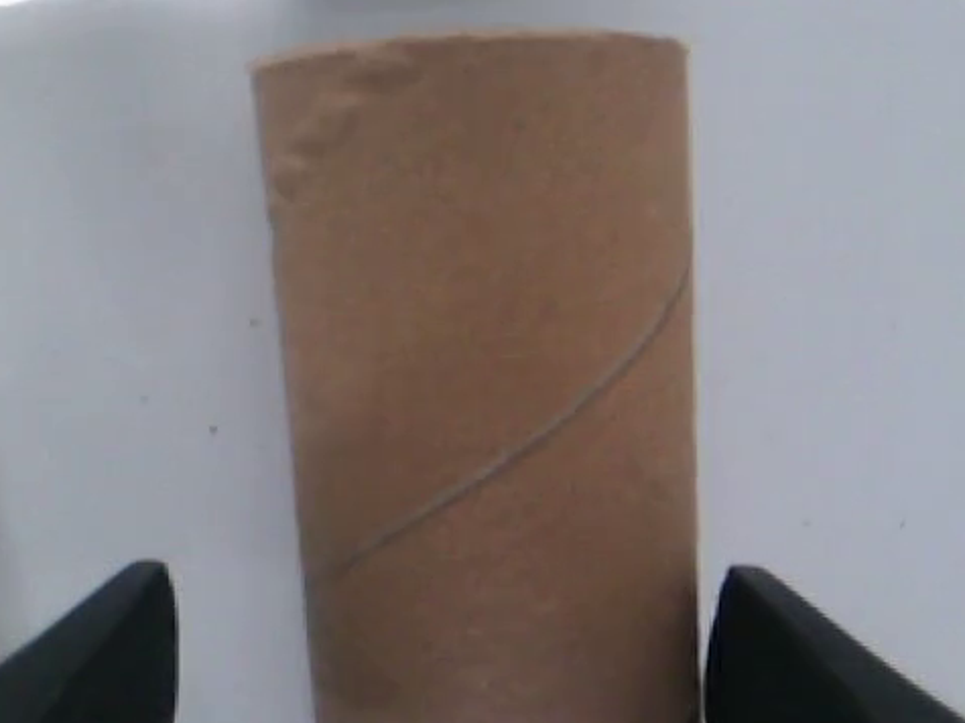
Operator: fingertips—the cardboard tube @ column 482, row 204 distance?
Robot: 5.6 centimetres
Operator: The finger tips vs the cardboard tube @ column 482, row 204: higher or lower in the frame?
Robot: lower
